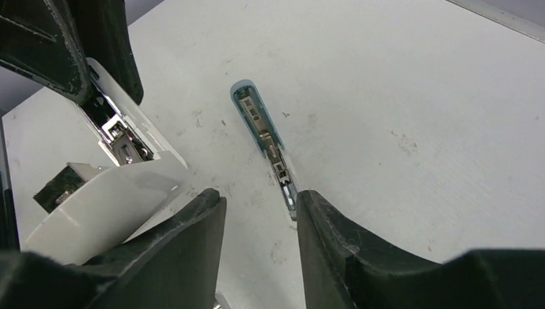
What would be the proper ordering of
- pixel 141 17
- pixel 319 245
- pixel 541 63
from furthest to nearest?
pixel 141 17 > pixel 541 63 > pixel 319 245

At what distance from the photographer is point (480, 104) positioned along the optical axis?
393mm

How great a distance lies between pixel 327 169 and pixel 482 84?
209mm

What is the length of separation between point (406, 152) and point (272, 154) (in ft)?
0.498

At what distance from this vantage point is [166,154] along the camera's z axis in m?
0.173

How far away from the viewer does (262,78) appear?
0.517 metres

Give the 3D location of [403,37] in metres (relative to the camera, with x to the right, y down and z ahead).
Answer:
(0.181, -0.162, 0.476)

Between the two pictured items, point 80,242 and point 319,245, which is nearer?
point 319,245

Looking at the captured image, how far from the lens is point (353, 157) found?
15.98 inches

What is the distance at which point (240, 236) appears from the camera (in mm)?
397

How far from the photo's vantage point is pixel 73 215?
11.4cm

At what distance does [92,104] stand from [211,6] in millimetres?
539

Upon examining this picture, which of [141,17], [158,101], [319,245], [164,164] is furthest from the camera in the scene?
[141,17]

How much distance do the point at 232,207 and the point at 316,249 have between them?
332 millimetres

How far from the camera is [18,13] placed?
0.183m

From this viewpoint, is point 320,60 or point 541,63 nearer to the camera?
point 541,63

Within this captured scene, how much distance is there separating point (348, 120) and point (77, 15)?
1.030 feet

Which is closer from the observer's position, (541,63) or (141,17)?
(541,63)

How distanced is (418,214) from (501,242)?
74 mm

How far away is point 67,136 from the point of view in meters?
0.589

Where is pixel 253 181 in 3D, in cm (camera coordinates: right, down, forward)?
(-2.4, 3.4, 43.0)

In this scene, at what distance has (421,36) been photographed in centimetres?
46.8

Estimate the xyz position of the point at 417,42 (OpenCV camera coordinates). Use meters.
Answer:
(0.195, -0.151, 0.464)
